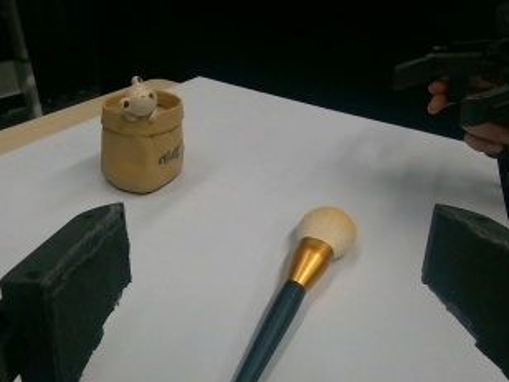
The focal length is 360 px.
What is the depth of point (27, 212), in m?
0.308
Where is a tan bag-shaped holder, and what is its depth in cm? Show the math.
Location: (141, 143)
Edge pixels: (101, 142), (182, 142)
Apparent size = 182 - 101 = 81 px
True size ≈ 7.4 cm
Depth = focal length · true size / apparent size = 360 · 7.4 / 81 = 32.9 cm
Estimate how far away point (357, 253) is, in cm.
30.7
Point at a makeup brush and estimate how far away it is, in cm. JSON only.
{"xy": [326, 229], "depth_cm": 28.2}
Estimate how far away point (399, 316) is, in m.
0.255
